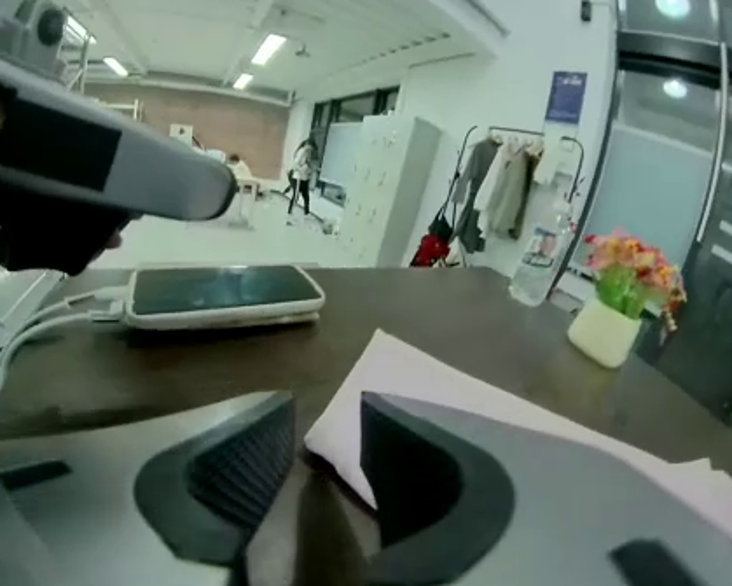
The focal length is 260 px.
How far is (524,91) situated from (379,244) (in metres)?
2.06

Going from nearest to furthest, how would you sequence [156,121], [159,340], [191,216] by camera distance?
[191,216]
[159,340]
[156,121]

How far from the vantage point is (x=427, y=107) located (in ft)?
8.72

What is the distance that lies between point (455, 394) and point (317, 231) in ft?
14.37

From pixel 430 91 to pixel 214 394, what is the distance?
3.51 metres

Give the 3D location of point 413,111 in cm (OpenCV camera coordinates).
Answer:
(65.2, -221.3, 283.5)

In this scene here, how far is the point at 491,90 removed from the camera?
2.02m

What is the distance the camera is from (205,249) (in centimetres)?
271.9

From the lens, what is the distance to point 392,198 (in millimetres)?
2694

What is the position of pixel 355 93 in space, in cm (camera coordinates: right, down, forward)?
(-7.8, -359.1, 401.4)

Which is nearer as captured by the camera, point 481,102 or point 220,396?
point 220,396

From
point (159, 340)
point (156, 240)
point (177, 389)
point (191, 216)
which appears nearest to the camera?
point (191, 216)

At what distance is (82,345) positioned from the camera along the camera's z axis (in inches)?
5.11

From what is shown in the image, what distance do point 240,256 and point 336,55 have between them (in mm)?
3401

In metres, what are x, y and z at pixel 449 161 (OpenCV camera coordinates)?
(0.918, -1.351, 2.564)

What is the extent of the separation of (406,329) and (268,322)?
0.15m

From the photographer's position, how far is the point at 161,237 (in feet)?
8.76

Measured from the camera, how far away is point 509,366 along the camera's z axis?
0.934 ft

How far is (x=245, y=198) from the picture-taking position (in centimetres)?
436.9

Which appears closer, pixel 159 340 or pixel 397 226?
pixel 159 340

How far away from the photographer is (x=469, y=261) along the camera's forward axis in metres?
2.33

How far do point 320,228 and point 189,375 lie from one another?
15.125 ft

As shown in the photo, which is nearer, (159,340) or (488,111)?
(159,340)
